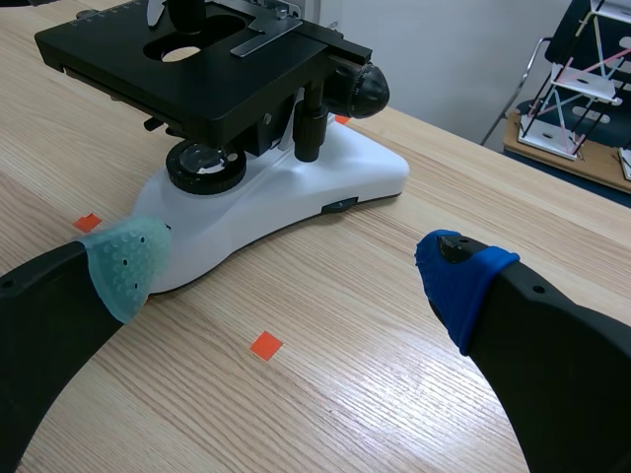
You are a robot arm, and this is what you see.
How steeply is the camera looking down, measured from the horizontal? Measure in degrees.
51

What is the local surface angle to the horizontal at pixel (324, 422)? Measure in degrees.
0

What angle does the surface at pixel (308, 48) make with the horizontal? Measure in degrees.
5

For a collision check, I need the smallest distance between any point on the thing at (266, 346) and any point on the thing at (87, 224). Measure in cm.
20

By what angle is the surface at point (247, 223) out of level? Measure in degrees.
87

